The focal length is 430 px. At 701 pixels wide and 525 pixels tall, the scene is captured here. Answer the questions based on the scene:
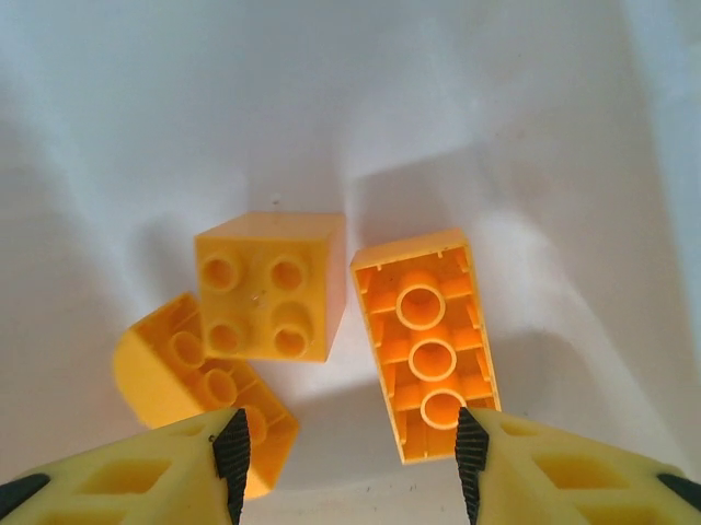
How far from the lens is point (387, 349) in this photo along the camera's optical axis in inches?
4.87

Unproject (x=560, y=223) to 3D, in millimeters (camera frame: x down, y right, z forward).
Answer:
(-13, 63, 129)

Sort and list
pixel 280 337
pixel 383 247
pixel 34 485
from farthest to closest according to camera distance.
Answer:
1. pixel 383 247
2. pixel 280 337
3. pixel 34 485

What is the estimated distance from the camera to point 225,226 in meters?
0.115

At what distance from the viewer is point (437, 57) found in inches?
4.66

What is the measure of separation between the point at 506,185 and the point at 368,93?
0.159 ft

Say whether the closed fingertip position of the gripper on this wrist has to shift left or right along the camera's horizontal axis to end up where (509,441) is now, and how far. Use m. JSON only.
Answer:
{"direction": "right", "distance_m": 0.027}

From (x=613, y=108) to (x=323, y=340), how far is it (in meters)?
0.103

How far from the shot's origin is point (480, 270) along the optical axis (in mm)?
131

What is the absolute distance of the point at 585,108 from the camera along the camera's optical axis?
12.1 centimetres

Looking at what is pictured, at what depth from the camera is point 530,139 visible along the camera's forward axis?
0.407ft

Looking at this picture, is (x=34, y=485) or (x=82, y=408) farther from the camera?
(x=82, y=408)

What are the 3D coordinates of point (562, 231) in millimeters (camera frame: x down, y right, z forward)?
(-11, 64, 130)

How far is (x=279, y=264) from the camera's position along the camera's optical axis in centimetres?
10.1

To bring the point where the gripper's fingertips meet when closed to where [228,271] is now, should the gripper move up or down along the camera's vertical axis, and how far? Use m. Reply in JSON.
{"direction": "up", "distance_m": 0.034}

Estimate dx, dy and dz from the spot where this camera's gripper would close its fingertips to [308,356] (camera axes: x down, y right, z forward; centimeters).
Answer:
(-1.3, -1.1, 1.3)

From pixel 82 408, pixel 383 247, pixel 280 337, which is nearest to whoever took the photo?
pixel 280 337

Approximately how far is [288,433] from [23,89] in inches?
5.57

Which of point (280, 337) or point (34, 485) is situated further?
point (280, 337)

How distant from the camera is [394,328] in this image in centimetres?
12.3

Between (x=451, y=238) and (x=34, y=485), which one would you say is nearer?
(x=34, y=485)

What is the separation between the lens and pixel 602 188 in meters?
0.125

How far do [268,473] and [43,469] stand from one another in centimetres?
7.7

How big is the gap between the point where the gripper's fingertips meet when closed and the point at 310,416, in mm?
67

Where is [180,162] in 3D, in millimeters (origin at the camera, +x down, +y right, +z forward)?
(-33, -54, 137)

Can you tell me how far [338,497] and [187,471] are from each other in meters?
0.120

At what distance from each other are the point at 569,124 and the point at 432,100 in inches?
1.57
